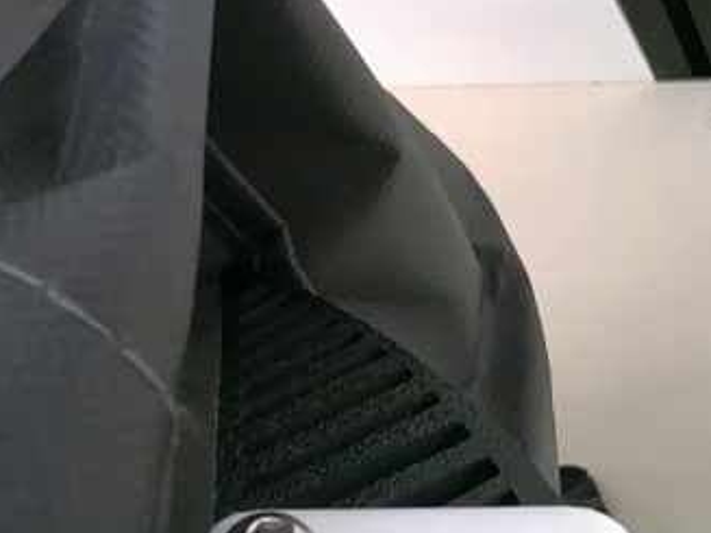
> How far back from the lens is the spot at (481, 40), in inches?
16.2 inches.
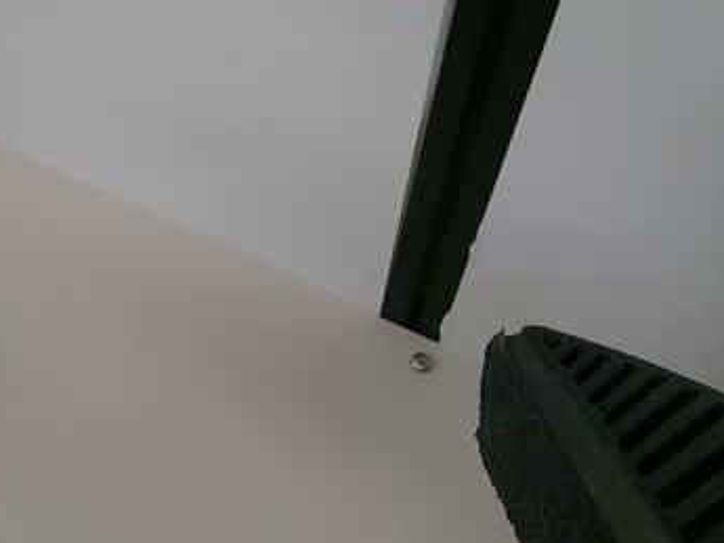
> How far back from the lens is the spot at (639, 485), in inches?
3.3 inches.
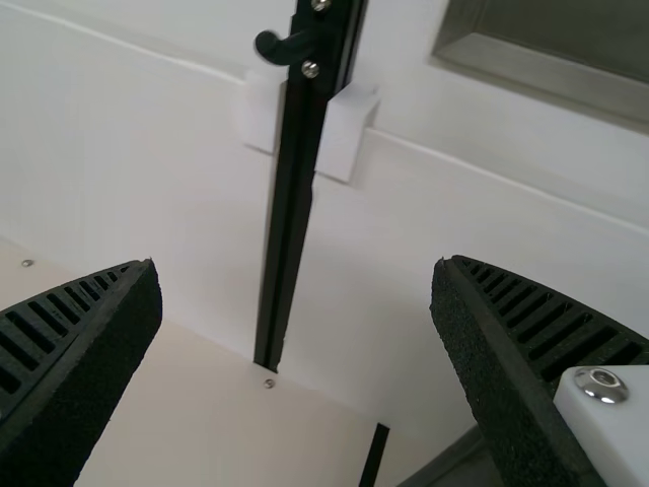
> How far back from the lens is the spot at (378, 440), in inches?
20.9 inches.
